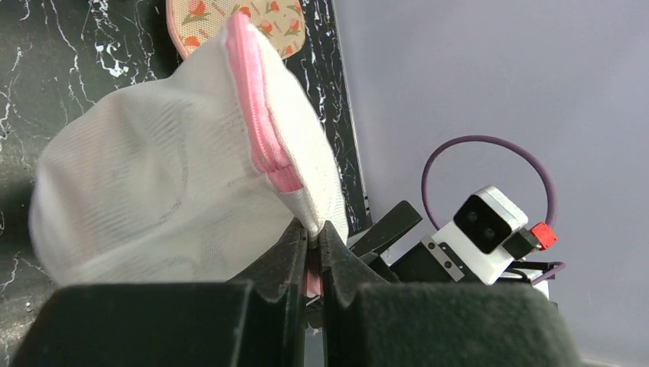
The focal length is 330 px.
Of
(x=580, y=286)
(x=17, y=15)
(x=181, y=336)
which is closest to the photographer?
(x=181, y=336)

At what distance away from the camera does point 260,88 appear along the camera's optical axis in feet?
0.41

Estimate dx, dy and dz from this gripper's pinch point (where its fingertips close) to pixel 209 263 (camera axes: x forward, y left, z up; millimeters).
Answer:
(6, 49, -18)

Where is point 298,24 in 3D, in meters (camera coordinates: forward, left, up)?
(0.626, 0.039, 0.308)

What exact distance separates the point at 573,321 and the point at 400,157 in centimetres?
48.3

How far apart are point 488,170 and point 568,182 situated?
138 millimetres

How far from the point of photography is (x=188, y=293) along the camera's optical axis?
0.109 feet

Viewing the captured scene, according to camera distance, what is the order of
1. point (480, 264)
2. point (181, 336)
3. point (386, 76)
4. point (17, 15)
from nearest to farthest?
point (181, 336)
point (480, 264)
point (17, 15)
point (386, 76)

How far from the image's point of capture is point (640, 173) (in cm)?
54.8

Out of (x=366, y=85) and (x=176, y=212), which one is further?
(x=366, y=85)

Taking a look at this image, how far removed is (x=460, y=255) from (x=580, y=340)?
1.940 ft

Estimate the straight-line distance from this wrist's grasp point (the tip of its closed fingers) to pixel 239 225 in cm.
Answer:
3.4

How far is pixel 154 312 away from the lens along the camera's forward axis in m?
0.03

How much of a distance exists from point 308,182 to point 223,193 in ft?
0.16

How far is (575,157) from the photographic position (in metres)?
0.60

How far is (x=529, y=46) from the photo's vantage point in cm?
61.5

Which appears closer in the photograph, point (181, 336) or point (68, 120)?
point (181, 336)

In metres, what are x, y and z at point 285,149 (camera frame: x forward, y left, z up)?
(0.116, 0.012, 0.013)

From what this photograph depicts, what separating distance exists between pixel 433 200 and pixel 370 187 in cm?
16.4

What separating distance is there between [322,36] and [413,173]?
0.39m

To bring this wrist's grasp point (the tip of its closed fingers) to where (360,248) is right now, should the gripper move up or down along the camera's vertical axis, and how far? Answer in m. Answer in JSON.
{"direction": "down", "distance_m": 0.032}

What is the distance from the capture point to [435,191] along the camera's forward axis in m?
0.77

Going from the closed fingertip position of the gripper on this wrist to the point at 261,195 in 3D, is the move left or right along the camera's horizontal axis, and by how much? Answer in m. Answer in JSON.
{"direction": "left", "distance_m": 0.022}

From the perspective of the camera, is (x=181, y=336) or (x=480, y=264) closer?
(x=181, y=336)

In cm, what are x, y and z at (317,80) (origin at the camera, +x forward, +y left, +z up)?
(73.3, 0.1, 23.5)

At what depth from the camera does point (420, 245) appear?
0.948ft

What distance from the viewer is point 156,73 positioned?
1.481ft
